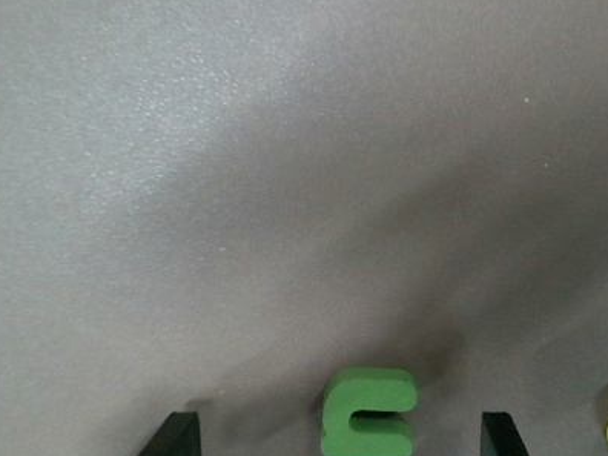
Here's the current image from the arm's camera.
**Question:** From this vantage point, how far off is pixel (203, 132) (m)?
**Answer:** Approximately 0.150 meters

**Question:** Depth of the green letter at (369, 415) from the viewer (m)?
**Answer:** Approximately 0.160 meters

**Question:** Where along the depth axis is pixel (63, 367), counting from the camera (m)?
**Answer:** Approximately 0.161 meters

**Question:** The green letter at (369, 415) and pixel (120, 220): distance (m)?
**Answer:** Approximately 0.082 meters

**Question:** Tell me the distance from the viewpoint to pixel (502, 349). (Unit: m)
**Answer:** Approximately 0.156 meters

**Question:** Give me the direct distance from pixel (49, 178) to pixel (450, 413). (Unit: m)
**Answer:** Approximately 0.119 meters

